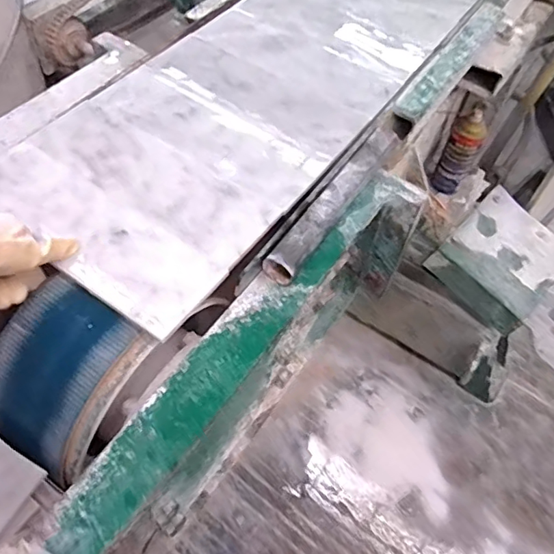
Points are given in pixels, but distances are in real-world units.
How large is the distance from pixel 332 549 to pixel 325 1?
1.05 m

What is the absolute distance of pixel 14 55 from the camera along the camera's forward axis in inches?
58.36

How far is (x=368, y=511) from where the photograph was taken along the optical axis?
44.18 inches

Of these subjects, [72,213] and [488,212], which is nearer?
[72,213]

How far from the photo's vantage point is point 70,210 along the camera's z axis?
560mm

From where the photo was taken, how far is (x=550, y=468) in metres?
1.15

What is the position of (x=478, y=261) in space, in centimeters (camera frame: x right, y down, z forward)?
(41.4, -3.2, 106.5)

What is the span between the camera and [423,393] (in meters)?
1.29

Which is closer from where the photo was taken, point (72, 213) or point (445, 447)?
point (72, 213)

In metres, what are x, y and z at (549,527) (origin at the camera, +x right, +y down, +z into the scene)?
(0.591, 0.544, 1.125)

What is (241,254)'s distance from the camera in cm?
55.1

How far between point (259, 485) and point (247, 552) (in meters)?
0.13

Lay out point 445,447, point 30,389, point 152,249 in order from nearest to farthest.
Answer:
point 30,389
point 152,249
point 445,447

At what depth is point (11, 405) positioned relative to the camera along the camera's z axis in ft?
1.65

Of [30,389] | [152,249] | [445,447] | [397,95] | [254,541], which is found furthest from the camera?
[445,447]

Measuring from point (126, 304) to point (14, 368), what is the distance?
0.13 meters

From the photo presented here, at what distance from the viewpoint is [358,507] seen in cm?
112.8

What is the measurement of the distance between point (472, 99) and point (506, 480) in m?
0.85

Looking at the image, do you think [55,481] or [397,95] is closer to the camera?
[55,481]

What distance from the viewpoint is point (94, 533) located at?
41.8cm

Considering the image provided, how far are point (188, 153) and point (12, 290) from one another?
10.14 inches

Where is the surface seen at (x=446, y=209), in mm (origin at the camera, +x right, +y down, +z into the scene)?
(357, -142, 1090)

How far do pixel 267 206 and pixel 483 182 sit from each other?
0.76m
